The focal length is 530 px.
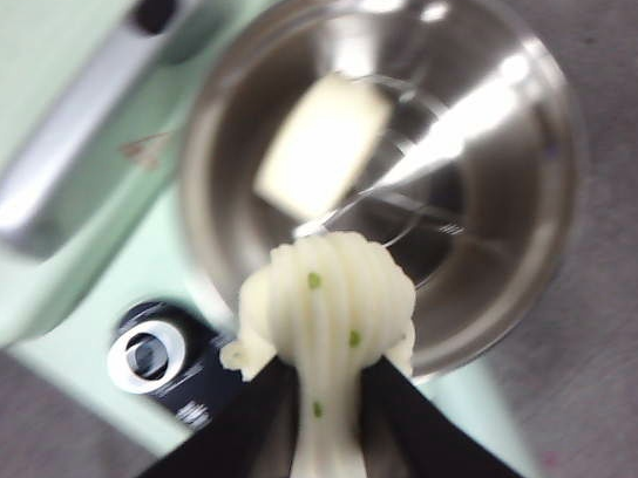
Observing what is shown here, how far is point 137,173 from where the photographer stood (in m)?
0.254

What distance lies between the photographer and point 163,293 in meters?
0.279

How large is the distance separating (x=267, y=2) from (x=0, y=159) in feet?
0.474

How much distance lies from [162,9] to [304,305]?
162mm

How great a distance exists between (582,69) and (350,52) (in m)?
0.194

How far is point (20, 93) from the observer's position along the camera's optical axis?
24.5cm

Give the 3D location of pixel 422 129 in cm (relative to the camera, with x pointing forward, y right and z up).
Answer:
(24.4, 4.8, 5.1)

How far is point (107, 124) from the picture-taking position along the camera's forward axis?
21.6cm

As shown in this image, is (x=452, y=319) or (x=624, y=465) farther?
(x=624, y=465)

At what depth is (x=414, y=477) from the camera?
7.2 cm

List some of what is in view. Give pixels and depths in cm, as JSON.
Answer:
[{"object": "cream oblong bun", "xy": [323, 148], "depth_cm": 21.0}, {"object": "white pleated green-specked bun", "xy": [323, 307], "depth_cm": 10.6}]

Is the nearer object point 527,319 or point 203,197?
point 203,197

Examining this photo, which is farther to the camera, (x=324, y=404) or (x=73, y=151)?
(x=73, y=151)

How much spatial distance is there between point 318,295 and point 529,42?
147 mm

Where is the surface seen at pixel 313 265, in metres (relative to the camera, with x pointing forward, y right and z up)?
(0.112, -0.001, -0.006)

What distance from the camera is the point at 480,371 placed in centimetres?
33.8

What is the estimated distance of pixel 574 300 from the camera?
34.0 centimetres

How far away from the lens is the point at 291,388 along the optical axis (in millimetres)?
102
